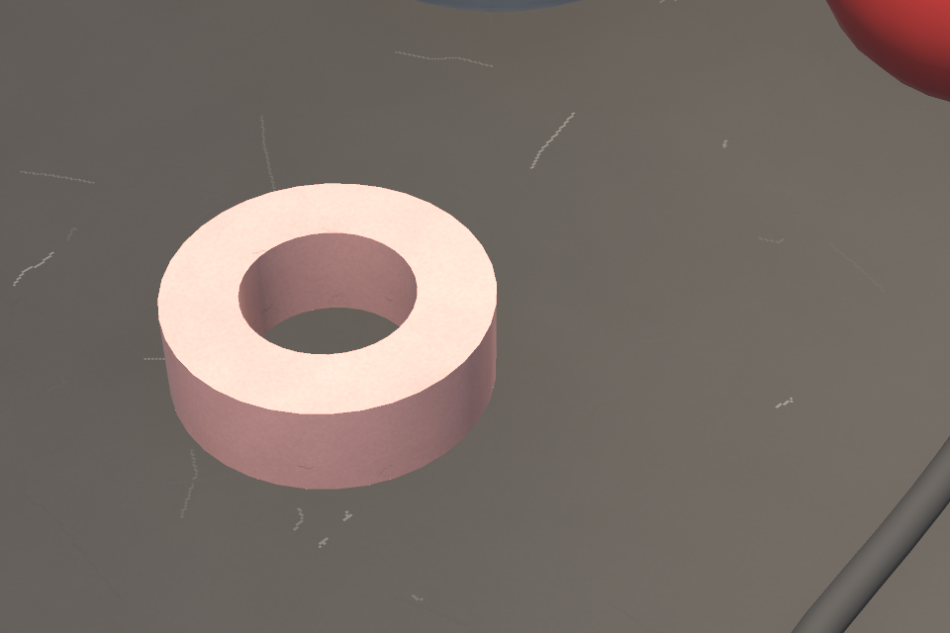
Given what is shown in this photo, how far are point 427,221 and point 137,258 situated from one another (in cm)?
6.2

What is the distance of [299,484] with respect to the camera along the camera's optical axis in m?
0.337

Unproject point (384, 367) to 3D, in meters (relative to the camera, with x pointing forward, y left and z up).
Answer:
(0.332, 0.016, -0.009)

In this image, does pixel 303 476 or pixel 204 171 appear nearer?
pixel 303 476

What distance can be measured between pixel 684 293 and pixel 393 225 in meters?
0.059

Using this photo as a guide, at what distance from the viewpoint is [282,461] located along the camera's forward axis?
0.334 m

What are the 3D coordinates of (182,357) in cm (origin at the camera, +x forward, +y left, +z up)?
(33.4, 5.0, -0.7)

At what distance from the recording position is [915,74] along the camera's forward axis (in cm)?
39.5

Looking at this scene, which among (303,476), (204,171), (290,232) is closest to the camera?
(303,476)

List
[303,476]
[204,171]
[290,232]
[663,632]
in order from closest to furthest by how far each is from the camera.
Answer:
[663,632] < [303,476] < [290,232] < [204,171]

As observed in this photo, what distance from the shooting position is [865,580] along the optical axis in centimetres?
31.5

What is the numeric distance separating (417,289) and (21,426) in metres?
0.075

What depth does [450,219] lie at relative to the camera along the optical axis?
36.1 cm

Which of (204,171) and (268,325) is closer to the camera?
(268,325)

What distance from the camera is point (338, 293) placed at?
368mm

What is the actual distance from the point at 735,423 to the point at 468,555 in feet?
0.186

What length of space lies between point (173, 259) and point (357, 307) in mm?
38

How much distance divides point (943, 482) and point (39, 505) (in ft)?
0.510

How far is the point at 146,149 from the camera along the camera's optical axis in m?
0.406

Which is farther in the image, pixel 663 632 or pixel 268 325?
pixel 268 325

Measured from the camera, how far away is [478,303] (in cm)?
34.4

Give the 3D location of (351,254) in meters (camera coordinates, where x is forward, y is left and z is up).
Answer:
(0.361, 0.023, 0.012)

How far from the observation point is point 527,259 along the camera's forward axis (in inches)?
15.00
